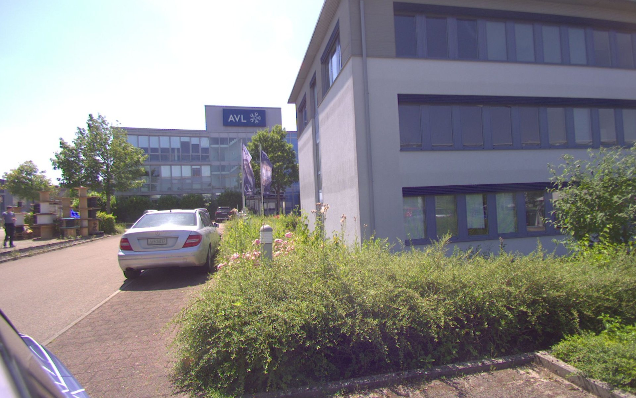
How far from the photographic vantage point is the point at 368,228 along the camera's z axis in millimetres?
11090

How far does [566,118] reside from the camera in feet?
42.6

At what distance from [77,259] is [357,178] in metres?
9.45

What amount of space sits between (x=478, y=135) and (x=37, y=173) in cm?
4282

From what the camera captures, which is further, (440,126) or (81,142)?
(81,142)

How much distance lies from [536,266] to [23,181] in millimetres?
44117

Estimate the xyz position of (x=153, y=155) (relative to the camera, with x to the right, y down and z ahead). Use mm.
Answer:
(-19761, -5183, 41055)

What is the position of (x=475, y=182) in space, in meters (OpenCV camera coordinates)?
(5.87, -0.54, 11.96)

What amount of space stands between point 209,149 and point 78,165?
16.3 metres

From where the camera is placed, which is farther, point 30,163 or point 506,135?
point 30,163

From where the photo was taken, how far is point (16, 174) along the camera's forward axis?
33.9m

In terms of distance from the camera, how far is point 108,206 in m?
32.0

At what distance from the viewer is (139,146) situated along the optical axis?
40.6 metres

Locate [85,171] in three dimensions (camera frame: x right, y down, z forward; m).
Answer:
(-21.94, -2.42, 31.92)

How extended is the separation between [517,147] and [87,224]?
22618 millimetres

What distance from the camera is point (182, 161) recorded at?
4235cm

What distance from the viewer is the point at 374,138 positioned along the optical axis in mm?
11265

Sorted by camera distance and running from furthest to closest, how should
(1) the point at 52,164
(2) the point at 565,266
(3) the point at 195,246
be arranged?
(1) the point at 52,164 > (2) the point at 565,266 > (3) the point at 195,246

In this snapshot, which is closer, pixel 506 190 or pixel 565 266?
pixel 565 266

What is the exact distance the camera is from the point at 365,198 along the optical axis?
438 inches

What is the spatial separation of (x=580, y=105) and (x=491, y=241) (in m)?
6.71

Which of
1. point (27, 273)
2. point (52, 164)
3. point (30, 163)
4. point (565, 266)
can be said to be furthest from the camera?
point (30, 163)

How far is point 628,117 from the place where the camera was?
561 inches
